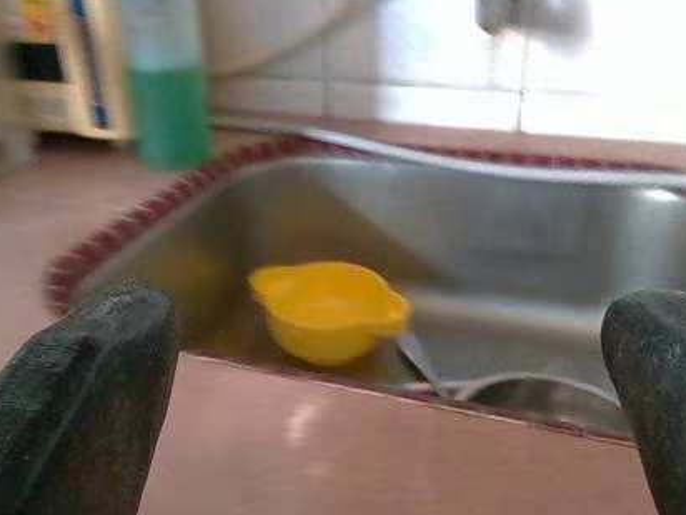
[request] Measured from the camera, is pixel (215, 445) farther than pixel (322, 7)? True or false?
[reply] False.
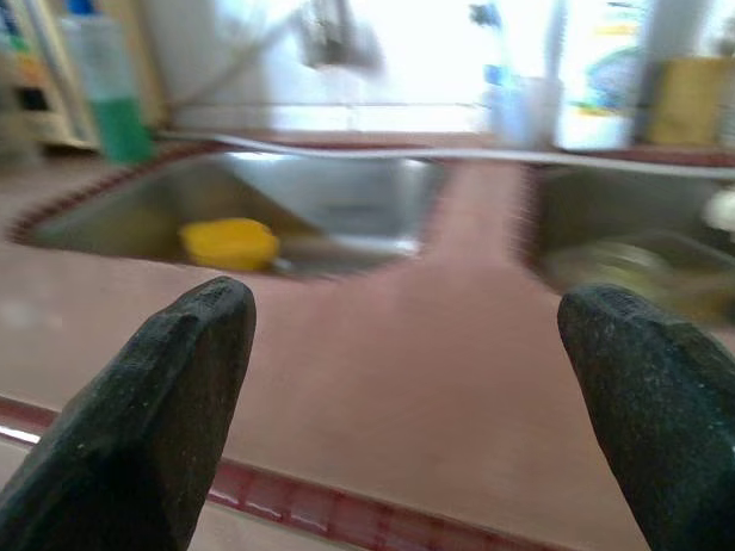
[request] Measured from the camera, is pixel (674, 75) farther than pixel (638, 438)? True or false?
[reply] True.
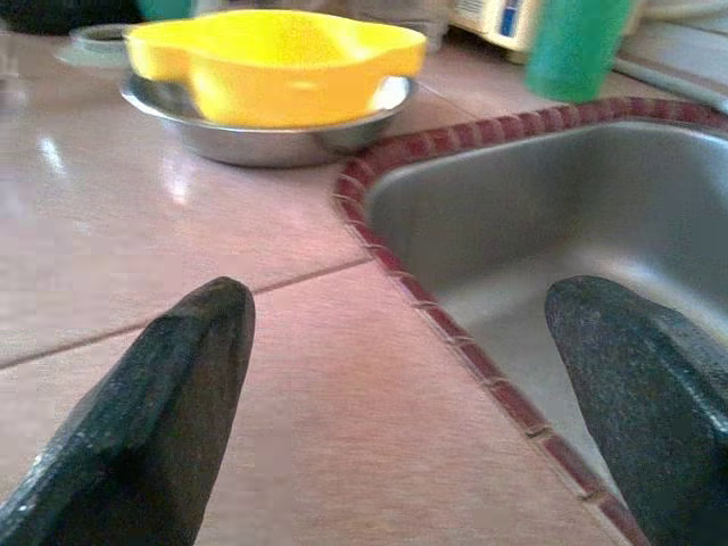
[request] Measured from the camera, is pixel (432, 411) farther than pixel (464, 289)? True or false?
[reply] False.
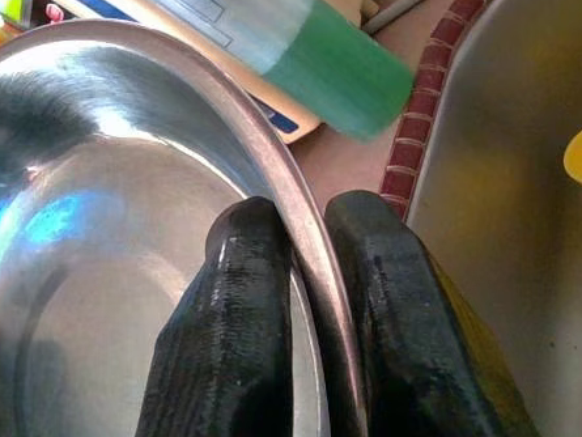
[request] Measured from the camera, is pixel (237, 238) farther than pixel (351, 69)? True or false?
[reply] False.
